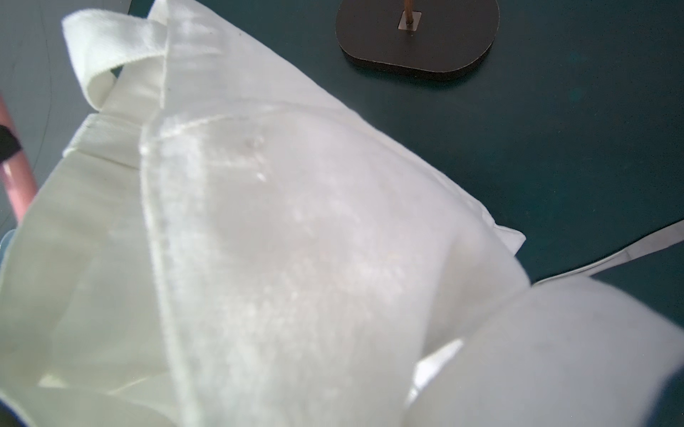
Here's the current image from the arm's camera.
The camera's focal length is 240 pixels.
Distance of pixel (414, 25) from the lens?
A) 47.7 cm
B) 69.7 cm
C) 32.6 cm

C) 32.6 cm

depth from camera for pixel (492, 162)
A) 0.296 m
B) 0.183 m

A) 0.296 m

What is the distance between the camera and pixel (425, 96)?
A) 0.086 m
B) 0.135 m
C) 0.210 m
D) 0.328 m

D) 0.328 m

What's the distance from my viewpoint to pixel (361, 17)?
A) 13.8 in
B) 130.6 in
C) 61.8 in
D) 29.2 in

A) 13.8 in

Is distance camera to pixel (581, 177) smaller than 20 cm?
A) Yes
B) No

B) No

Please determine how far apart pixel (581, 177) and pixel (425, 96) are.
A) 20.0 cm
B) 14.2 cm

A) 20.0 cm

